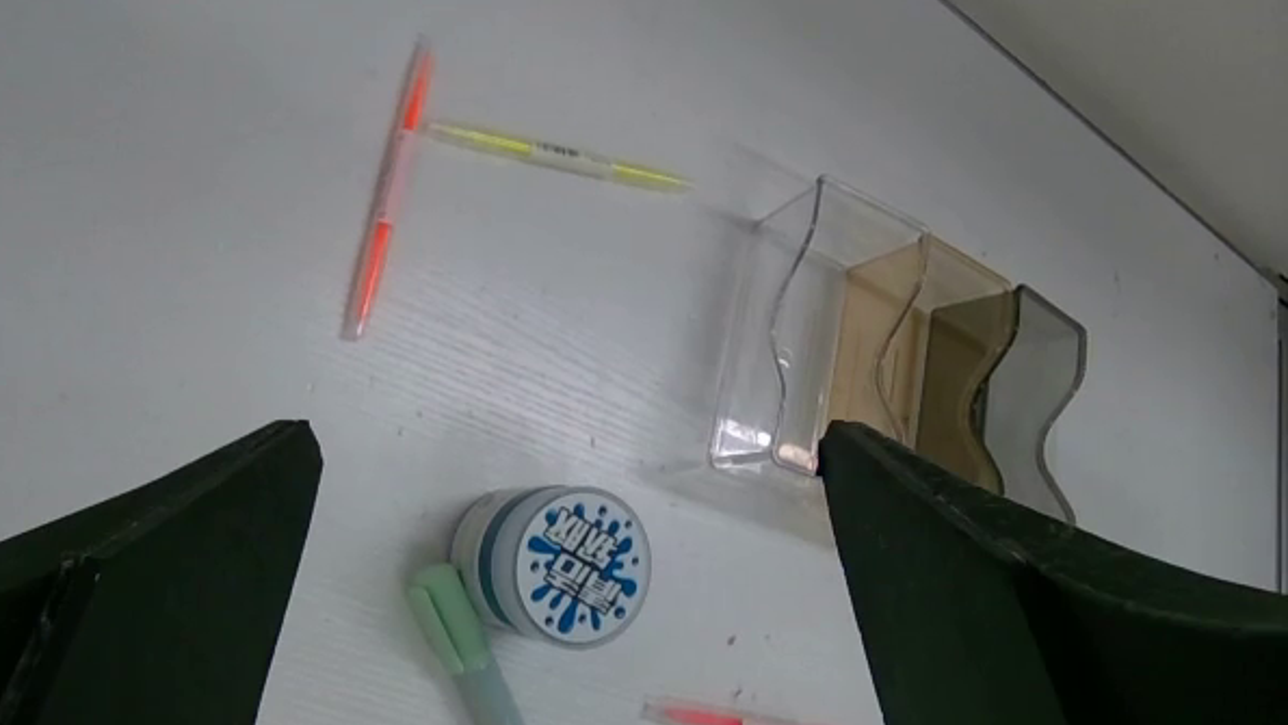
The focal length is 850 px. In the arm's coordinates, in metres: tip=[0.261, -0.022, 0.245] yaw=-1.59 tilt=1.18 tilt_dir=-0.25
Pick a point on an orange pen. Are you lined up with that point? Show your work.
Orange pen: at (395, 165)
Going straight down, the gripper lands at: (310, 501)
Error right in the image ≈ 0.026 m
Error up in the image ≈ 0.156 m
Image right, in the arm's axes = (cos(yaw), sin(yaw)) = (cos(-1.59), sin(-1.59)) = (-0.019, -1.000)
Image up, in the arm's axes = (-sin(yaw), cos(yaw)) = (1.000, -0.019)
Move = error right · image right + error up · image up = 0.026 · (-0.019, -1.000) + 0.156 · (1.000, -0.019) = (0.156, -0.029) m
New position = tip + move = (0.261, -0.022) + (0.156, -0.029) = (0.417, -0.051) m
Distance to move = √(0.156² + (-0.029)²) = 0.159 m
Lined up (within 0.02 m)? 0.159 ≥ 0.02, so no
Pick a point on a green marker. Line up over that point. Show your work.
Green marker: at (438, 602)
Going straight down, the gripper lands at: (310, 501)
Error right in the image ≈ 0.053 m
Error up in the image ≈ -0.042 m
Image right, in the arm's axes = (cos(yaw), sin(yaw)) = (cos(-1.59), sin(-1.59)) = (-0.019, -1.000)
Image up, in the arm's axes = (-sin(yaw), cos(yaw)) = (1.000, -0.019)
Move = error right · image right + error up · image up = 0.053 · (-0.019, -1.000) + (-0.042) · (1.000, -0.019) = (-0.043, -0.052) m
New position = tip + move = (0.261, -0.022) + (-0.043, -0.052) = (0.218, -0.074) m
Distance to move = √((-0.043)² + (-0.052)²) = 0.067 m
Lined up to begin with (within 0.02 m)? 0.067 ≥ 0.02, so no
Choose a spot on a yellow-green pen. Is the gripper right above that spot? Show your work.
Yellow-green pen: at (531, 150)
Going straight down, the gripper lands at: (310, 501)
Error right in the image ≈ 0.096 m
Error up in the image ≈ 0.179 m
Image right, in the arm's axes = (cos(yaw), sin(yaw)) = (cos(-1.59), sin(-1.59)) = (-0.019, -1.000)
Image up, in the arm's axes = (-sin(yaw), cos(yaw)) = (1.000, -0.019)
Move = error right · image right + error up · image up = 0.096 · (-0.019, -1.000) + 0.179 · (1.000, -0.019) = (0.177, -0.099) m
New position = tip + move = (0.261, -0.022) + (0.177, -0.099) = (0.438, -0.121) m
Distance to move = √(0.177² + (-0.099)²) = 0.203 m
Lined up (within 0.02 m)? 0.203 ≥ 0.02, so no
